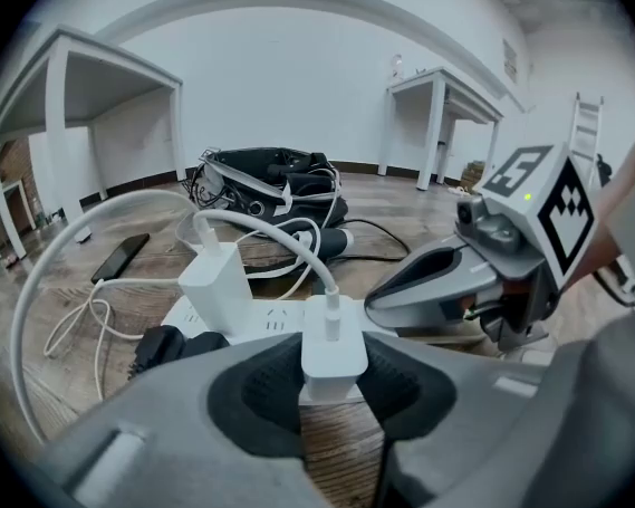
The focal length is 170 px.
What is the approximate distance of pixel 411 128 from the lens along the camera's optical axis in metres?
1.152

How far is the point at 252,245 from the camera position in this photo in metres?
0.310

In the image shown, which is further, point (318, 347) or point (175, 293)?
point (175, 293)

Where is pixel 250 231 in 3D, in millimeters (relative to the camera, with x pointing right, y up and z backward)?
(-137, 45, -332)

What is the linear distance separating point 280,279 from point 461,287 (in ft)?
0.655

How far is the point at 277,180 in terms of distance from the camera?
42.3 centimetres

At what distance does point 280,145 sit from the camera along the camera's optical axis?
1119 mm

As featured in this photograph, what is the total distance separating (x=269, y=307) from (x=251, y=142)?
4.358 ft

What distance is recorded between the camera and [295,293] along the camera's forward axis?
212mm

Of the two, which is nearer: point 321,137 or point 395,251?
point 395,251

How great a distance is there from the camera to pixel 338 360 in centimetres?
7.2

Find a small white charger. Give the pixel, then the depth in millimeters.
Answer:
[334,353], 75 millimeters

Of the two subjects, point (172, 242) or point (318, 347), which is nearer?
point (318, 347)

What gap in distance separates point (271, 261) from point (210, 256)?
153 mm

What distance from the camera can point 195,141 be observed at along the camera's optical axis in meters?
0.964

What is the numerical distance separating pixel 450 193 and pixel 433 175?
2.211 ft

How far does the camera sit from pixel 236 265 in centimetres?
12.9

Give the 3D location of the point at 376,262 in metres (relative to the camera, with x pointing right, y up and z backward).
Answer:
(0.100, -0.015, -0.274)
